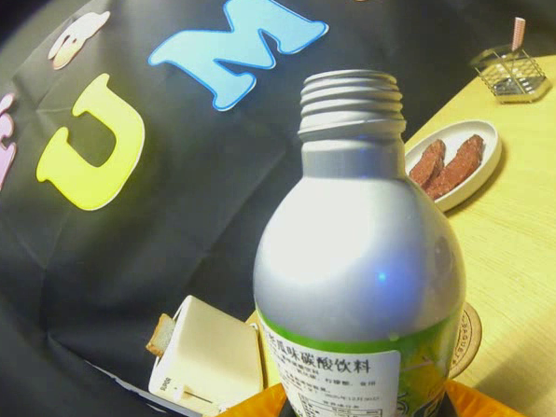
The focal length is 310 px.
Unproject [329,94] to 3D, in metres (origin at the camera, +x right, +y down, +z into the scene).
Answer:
(0.011, -0.035, 0.075)

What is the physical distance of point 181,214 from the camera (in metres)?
0.64

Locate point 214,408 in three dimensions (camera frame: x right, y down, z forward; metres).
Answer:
(-0.114, 0.299, 0.333)

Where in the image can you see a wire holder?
(509, 75)

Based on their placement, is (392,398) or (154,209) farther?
(154,209)

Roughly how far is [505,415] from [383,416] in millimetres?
50

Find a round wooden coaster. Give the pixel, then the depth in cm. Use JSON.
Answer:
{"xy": [468, 339], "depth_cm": 18.0}

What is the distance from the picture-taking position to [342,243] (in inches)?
2.63

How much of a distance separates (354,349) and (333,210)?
3.9 cm

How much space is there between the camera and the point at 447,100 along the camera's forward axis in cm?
66.3

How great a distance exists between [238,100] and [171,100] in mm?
152

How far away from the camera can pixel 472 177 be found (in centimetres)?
29.9

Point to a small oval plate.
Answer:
(490, 149)

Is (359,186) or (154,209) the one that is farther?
(154,209)

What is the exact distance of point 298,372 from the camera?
7.7 cm

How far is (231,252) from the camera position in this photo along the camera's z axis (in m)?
0.66

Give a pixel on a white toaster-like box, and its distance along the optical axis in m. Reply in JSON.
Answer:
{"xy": [207, 362], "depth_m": 0.343}

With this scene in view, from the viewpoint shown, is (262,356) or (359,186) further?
(262,356)

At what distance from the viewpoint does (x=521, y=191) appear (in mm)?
251

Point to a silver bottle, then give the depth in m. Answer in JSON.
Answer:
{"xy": [360, 278], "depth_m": 0.063}

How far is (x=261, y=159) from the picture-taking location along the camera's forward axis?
25.37 inches

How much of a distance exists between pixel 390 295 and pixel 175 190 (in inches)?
24.72
